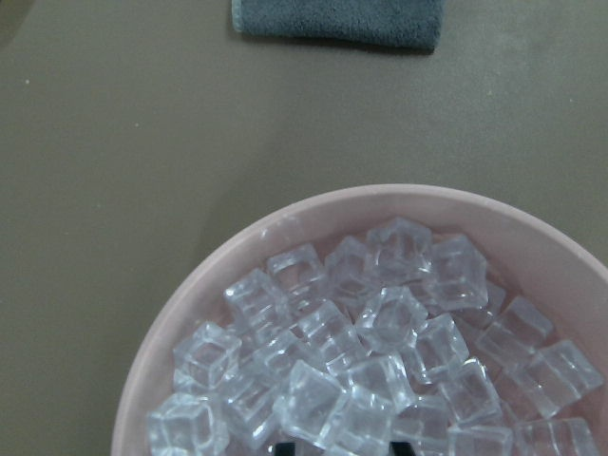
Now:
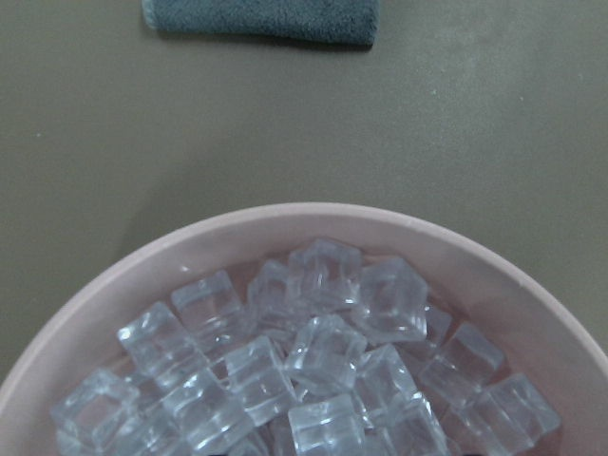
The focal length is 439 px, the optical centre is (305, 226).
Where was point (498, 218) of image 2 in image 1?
[546, 209]
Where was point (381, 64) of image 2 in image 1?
[441, 66]
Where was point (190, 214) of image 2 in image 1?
[267, 197]
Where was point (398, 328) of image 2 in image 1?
[462, 295]
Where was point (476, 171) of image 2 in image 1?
[527, 166]
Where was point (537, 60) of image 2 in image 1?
[587, 65]
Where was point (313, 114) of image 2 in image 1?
[379, 111]
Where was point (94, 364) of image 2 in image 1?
[203, 316]
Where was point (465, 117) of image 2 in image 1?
[518, 116]
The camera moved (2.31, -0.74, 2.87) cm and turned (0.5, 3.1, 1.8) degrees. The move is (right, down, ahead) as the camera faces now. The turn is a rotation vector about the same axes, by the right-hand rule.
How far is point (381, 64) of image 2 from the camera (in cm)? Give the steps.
In image 1: (441, 66)
Lens distortion: small
Corrected for the turn = (441, 66) rotated by (-0.5, -3.1, -1.8) degrees = (410, 69)
Parallax in x = 410 - 381 = 29 px
Pixels from centre = 410 - 305 = 105 px
Depth = (focal length * move right - pixels from centre * move ahead) / parallax = (439 * 2.31 - 105 * 2.87) / 29 = (1014.09 - 301.35) / 29 = 712.74 / 29 = 24.6 cm
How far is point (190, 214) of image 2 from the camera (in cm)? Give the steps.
In image 1: (267, 197)
Lens distortion: small
Corrected for the turn = (267, 197) rotated by (-0.5, -3.1, -1.8) degrees = (242, 202)
Parallax in x = 242 - 190 = 52 px
Pixels from centre = 242 - 305 = -63 px
Depth = (focal length * move right - pixels from centre * move ahead) / parallax = (439 * 2.31 - (-63) * 2.87) / 52 = (1014.09 - (-180.81)) / 52 = 1194.9 / 52 = 23.0 cm
